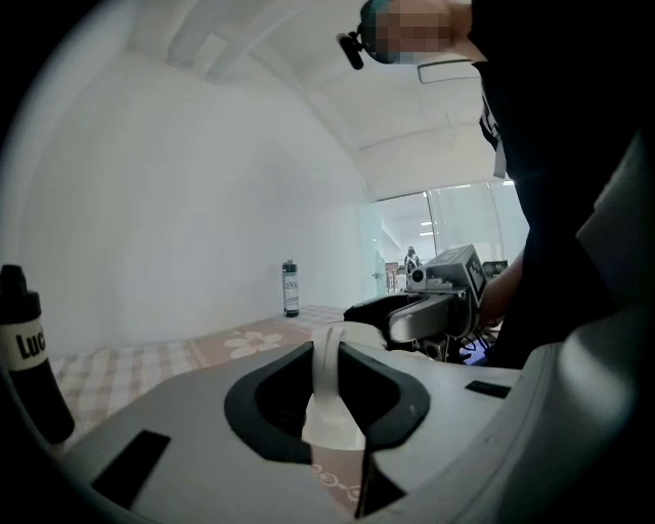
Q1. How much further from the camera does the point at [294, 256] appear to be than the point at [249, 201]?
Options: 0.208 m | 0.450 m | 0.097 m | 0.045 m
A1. 0.208 m

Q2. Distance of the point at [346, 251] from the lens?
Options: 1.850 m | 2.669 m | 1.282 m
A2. 1.282 m

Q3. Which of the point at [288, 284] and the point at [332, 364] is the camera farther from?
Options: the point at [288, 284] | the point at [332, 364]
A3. the point at [288, 284]

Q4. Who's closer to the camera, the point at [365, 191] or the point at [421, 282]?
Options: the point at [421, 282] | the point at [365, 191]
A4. the point at [421, 282]

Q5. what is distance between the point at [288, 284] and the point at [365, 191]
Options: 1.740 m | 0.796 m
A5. 1.740 m

